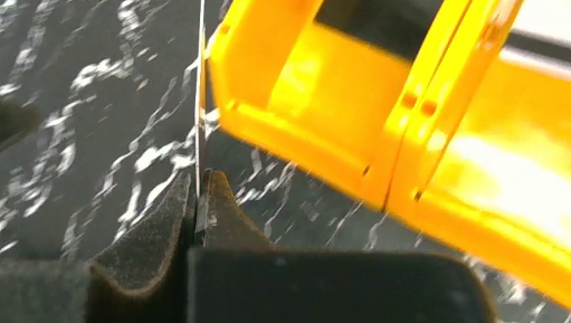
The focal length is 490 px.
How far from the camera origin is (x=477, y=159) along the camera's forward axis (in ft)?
0.966

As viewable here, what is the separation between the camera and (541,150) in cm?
28.4

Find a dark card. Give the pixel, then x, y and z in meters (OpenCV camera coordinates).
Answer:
[380, 7], at (0.062, -0.102, 0.323)

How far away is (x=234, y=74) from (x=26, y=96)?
0.873 ft

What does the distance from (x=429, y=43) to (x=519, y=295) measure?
0.149 metres

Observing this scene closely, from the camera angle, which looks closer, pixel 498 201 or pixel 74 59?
pixel 498 201

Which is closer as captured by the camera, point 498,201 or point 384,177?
point 384,177

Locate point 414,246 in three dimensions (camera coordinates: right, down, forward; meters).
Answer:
(0.076, 0.050, 0.307)

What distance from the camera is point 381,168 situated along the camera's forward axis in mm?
259

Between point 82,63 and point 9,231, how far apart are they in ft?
0.567

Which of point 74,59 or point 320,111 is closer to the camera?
point 320,111

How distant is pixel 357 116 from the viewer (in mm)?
322

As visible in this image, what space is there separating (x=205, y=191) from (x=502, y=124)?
8.85 inches

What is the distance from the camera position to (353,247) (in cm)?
31.9

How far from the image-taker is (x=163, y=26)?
0.390m

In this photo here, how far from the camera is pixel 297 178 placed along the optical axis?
0.336 metres

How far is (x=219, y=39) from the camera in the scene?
0.277 meters

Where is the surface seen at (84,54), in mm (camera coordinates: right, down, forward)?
(-184, -98, 419)
